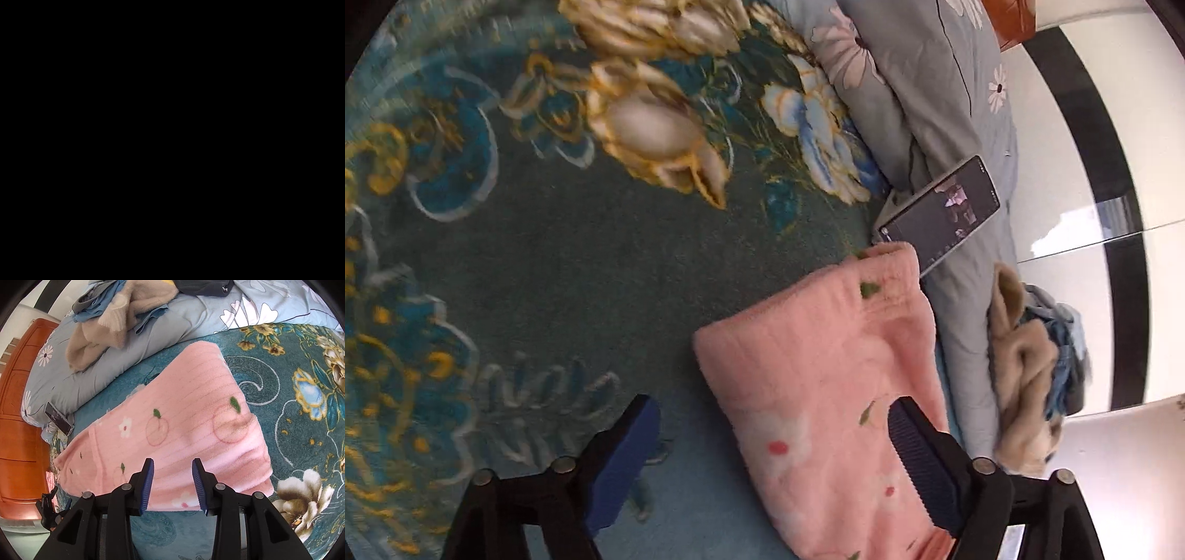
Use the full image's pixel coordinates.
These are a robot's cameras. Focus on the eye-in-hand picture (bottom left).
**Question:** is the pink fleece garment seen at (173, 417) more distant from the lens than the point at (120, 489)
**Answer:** Yes.

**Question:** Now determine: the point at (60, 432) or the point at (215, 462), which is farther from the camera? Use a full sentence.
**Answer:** Of the pair the point at (60, 432) and the point at (215, 462), the one farther out is the point at (60, 432).

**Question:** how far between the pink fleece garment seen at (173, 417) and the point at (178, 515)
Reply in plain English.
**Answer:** Straight-line distance, the pink fleece garment seen at (173, 417) to the point at (178, 515): 166 millimeters.

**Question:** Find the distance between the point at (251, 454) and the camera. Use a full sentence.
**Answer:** The depth of the point at (251, 454) is 120 millimeters.

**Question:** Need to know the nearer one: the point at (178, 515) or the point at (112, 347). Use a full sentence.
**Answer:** Between the point at (178, 515) and the point at (112, 347), the one that comes first in depth is the point at (178, 515).

